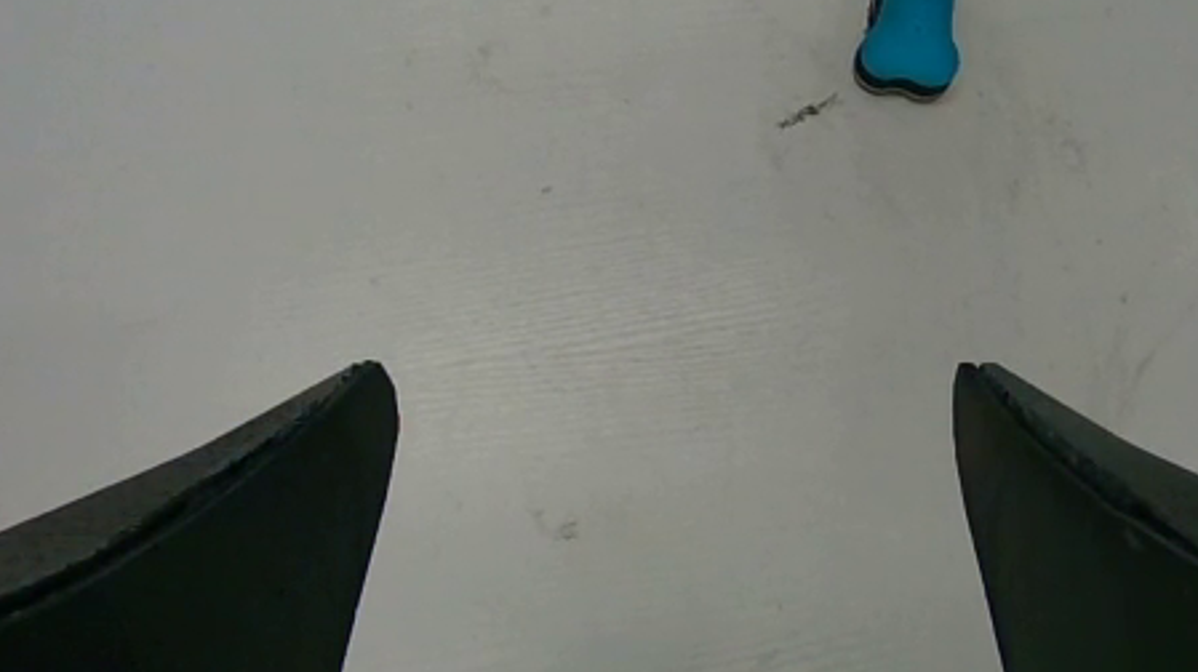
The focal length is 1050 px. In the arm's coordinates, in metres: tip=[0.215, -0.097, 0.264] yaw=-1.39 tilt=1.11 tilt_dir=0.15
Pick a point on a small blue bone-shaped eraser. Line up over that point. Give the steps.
Small blue bone-shaped eraser: pixel (911, 57)
Where the gripper would land: (668, 464)
Error right in the picture ≈ 0.091 m
Error up in the picture ≈ 0.155 m
Picture right, in the arm's axes = (cos(yaw), sin(yaw)) = (cos(-1.39), sin(-1.39)) = (0.180, -0.984)
Picture up, in the arm's axes = (-sin(yaw), cos(yaw)) = (0.984, 0.180)
Move = error right * picture right + error up * picture up = 0.091 * (0.180, -0.984) + 0.155 * (0.984, 0.180) = (0.169, -0.062) m
New position = tip + move = (0.215, -0.097) + (0.169, -0.062) = (0.384, -0.159) m
Length of the move = sqrt(0.169^2 + (-0.062)^2) = 0.180 m
Lined up before the move (within 0.02 m)? 0.180 >= 0.02, so no
